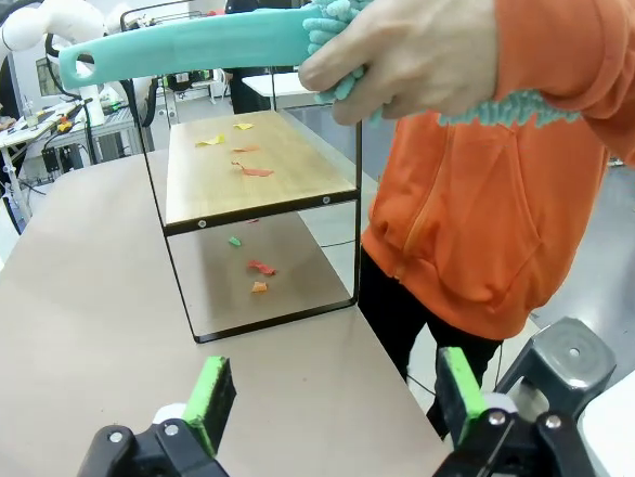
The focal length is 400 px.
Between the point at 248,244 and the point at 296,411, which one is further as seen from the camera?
the point at 248,244

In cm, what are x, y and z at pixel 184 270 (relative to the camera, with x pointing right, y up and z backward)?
(-20.0, -4.8, -57.4)

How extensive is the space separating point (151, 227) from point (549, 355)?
3.345 feet

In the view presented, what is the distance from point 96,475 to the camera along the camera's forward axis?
0.074 meters

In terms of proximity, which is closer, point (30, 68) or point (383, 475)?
point (383, 475)

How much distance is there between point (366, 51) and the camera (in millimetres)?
179

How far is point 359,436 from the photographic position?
12.78 inches

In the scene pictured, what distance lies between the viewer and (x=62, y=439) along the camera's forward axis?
324 mm

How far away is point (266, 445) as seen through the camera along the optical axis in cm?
32.5

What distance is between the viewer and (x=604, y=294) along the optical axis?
1481mm

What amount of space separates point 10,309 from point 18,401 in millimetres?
234

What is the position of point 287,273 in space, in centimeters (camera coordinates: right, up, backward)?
(-4.1, -4.9, -54.4)

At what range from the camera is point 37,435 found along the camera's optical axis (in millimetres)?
326

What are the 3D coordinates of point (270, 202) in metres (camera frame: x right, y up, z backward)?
(-0.044, 0.034, -0.368)

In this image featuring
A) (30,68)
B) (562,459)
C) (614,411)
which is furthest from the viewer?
(30,68)

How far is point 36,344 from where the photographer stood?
1.488 feet

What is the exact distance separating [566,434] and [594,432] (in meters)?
0.315

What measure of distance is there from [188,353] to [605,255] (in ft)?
6.868

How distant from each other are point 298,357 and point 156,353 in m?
0.172

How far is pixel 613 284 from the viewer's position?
1519 millimetres

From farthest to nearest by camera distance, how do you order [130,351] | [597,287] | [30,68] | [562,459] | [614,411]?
[30,68]
[597,287]
[130,351]
[614,411]
[562,459]

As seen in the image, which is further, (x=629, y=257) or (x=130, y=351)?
(x=629, y=257)

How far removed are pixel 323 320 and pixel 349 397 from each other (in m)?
0.115
